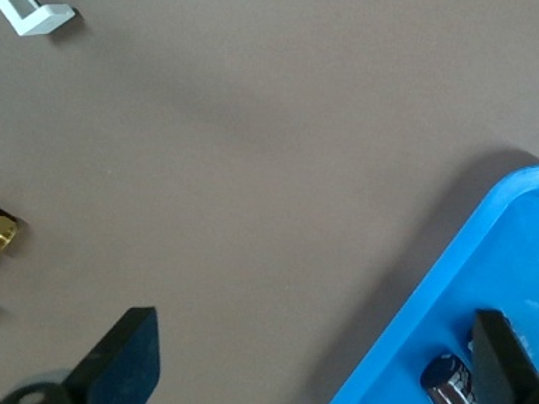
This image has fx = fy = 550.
the white curved bracket at (31, 17) distance from fingertips:
259 mm
